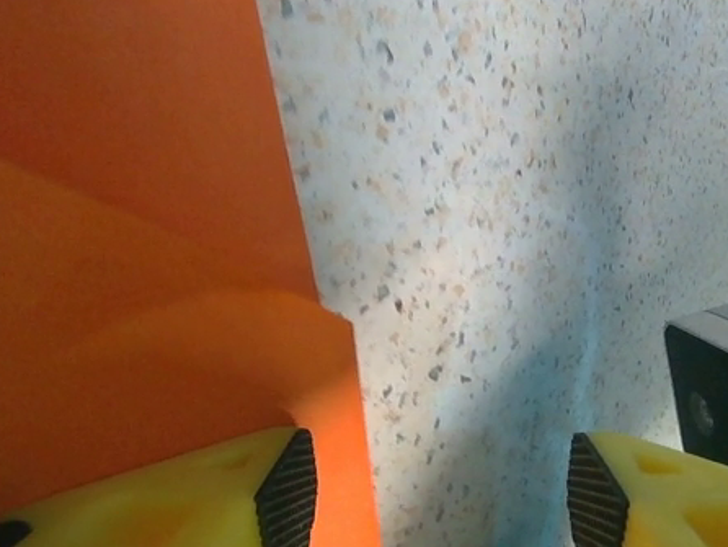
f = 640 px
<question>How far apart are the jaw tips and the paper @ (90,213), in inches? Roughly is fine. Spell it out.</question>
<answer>Two inches</answer>
